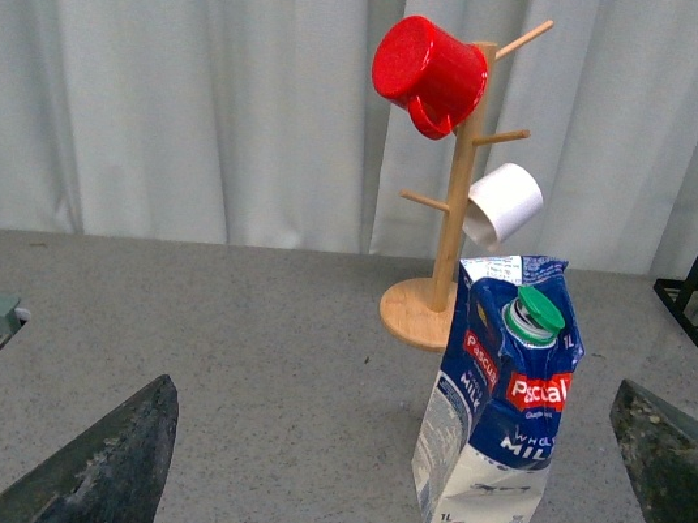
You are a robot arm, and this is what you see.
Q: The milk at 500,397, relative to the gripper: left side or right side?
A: right
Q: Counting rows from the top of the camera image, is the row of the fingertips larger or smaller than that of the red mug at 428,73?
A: larger
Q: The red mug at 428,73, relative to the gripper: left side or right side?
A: right
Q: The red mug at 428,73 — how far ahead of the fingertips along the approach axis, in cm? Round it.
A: 35 cm
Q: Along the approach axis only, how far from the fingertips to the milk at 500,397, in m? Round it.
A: 0.14 m
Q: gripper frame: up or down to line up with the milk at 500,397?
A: down
